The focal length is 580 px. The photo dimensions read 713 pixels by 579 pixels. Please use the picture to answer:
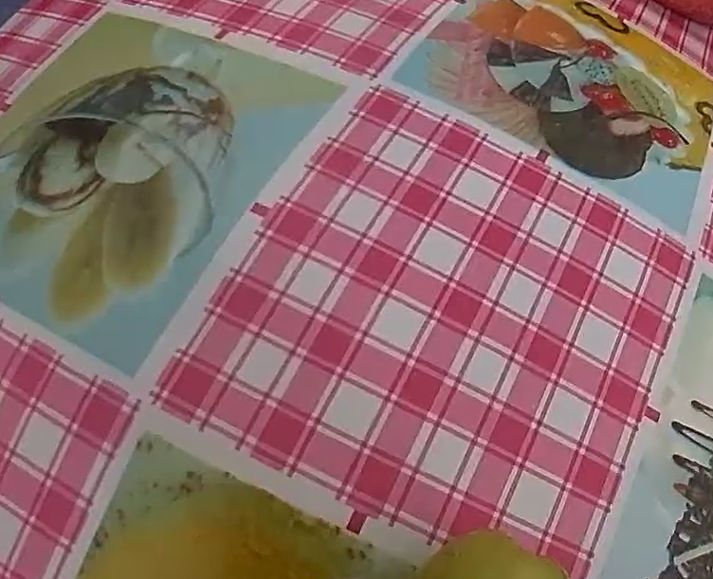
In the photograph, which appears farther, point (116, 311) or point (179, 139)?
point (179, 139)

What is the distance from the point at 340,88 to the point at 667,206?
0.377 feet

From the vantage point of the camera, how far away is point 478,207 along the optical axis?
0.170 meters

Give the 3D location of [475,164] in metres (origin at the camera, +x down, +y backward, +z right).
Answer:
(-0.040, -0.176, 0.035)

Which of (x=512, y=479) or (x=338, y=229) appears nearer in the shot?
(x=512, y=479)

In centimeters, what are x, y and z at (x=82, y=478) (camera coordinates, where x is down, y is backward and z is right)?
(4.1, -12.7, -6.9)

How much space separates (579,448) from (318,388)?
0.231 ft

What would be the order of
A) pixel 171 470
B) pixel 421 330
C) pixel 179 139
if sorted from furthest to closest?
pixel 179 139
pixel 421 330
pixel 171 470

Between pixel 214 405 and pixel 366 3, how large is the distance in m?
0.158

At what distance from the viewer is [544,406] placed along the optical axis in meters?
0.145

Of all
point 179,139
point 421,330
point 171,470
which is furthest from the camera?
point 179,139

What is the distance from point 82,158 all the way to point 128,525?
112 millimetres

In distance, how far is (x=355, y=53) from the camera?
19.3 centimetres

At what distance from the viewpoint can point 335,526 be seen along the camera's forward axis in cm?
12.7

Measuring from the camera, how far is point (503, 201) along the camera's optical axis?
6.76 inches

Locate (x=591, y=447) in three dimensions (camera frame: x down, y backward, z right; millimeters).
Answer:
(41, -141, 62)

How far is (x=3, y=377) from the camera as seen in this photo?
136 millimetres

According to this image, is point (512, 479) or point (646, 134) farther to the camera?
point (646, 134)

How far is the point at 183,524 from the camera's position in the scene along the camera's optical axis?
0.124m

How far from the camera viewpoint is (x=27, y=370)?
138 millimetres

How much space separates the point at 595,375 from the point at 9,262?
6.80 inches

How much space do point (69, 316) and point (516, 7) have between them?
19.8 cm

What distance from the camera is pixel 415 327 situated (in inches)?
5.95
